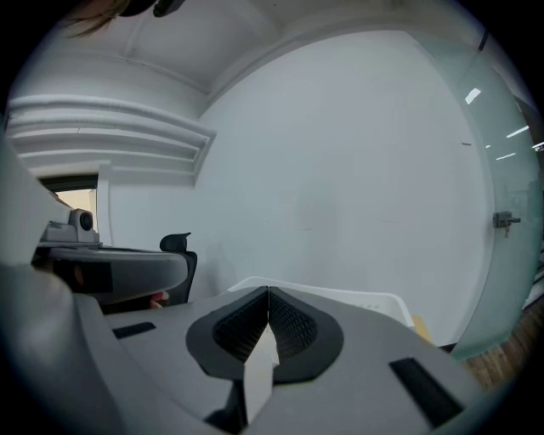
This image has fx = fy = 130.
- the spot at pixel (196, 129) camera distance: 93.9 cm.
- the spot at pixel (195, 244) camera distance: 139.9 cm.
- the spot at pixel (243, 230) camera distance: 101.3 cm.
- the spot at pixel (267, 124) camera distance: 78.7 cm.
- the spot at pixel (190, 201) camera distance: 137.1 cm.
